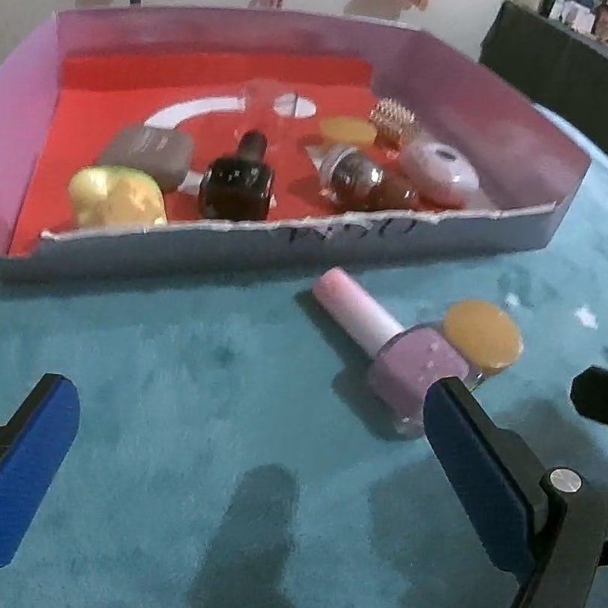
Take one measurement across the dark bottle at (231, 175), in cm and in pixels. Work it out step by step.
Physical span ~ 3.5 cm
Opposite edges: (204, 175), (273, 175)
Apparent span = 273 - 204 = 69 px
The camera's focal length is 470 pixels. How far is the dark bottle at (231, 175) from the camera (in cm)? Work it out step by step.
Depth = focal length * physical span / apparent span = 470 * 3.5 / 69 = 23.8 cm
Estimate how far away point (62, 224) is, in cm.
21.8
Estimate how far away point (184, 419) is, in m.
0.154
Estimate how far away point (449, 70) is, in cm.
33.3
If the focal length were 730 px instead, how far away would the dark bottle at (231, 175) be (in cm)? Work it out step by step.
Depth = focal length * physical span / apparent span = 730 * 3.5 / 69 = 37.0 cm
